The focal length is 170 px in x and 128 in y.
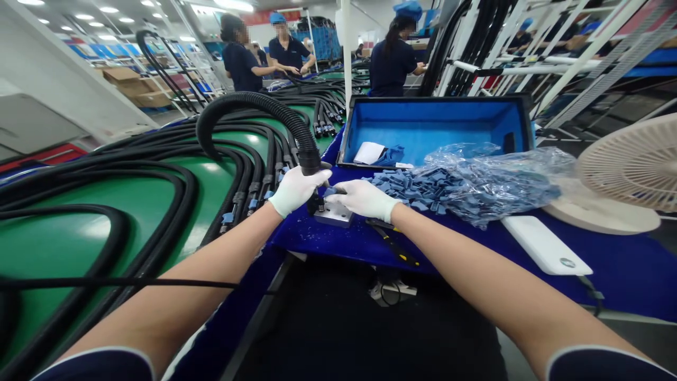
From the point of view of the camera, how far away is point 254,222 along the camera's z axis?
280 mm

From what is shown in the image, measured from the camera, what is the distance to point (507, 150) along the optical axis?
63.2cm

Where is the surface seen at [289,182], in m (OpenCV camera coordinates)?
(-0.104, -0.019, 0.320)

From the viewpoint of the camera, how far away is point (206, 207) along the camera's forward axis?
603mm

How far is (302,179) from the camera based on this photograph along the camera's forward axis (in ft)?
1.061

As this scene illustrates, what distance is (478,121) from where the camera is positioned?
0.760 m

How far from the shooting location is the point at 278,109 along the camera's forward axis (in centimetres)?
28.0

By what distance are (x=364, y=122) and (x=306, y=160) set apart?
0.642m

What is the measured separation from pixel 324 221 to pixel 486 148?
0.763m

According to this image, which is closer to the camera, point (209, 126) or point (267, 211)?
point (267, 211)

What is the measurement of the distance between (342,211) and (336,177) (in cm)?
18.9

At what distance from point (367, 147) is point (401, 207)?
1.888ft

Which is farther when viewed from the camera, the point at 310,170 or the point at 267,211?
the point at 310,170

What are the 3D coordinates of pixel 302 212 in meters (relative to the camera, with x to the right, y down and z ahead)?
(-0.113, 0.082, 0.459)

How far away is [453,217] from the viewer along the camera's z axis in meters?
0.427

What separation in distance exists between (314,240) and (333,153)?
0.554 m

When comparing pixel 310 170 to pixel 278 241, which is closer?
pixel 310 170

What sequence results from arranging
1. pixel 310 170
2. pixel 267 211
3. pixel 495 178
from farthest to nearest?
pixel 495 178 → pixel 310 170 → pixel 267 211

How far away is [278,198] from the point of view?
0.312 meters

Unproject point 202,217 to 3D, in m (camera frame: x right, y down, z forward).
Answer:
(-0.482, 0.125, 0.568)

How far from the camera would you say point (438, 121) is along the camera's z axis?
766mm

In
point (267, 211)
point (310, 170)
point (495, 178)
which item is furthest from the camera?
point (495, 178)

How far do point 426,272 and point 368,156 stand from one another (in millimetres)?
601
